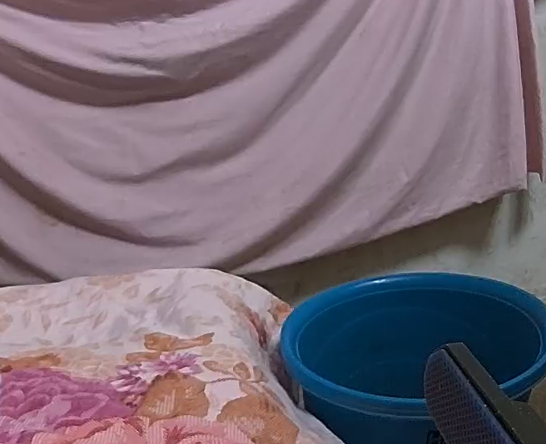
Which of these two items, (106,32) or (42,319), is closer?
(42,319)

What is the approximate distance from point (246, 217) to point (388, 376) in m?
0.699

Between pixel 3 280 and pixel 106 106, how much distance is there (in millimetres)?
529

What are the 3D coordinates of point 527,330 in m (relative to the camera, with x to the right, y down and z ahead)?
(0.254, 0.108, 0.455)

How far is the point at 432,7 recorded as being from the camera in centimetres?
116.0

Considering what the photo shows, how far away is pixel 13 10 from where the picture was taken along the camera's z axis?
1103 mm

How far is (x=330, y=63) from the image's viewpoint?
3.951ft

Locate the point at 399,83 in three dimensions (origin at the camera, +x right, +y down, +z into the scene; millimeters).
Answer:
(313, -330, 1191)

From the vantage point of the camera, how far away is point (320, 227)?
1.253 metres

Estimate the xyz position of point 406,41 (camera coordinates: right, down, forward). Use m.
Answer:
(0.338, -0.436, 1.177)

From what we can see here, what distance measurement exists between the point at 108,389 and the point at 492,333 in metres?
0.404

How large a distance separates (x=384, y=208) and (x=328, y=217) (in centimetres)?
14.1

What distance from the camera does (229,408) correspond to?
28.6 cm

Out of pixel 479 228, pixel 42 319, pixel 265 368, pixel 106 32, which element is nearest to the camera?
pixel 265 368

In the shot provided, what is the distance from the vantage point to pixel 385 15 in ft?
3.854

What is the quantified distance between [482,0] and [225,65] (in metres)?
0.685

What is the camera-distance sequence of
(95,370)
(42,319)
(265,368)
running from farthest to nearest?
(42,319) > (265,368) > (95,370)

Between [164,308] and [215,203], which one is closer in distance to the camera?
[164,308]

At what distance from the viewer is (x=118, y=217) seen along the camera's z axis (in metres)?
1.194

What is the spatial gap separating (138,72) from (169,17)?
157 millimetres

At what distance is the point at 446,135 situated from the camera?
1.217 metres

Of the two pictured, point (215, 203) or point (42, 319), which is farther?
point (215, 203)

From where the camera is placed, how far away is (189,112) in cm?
120.3
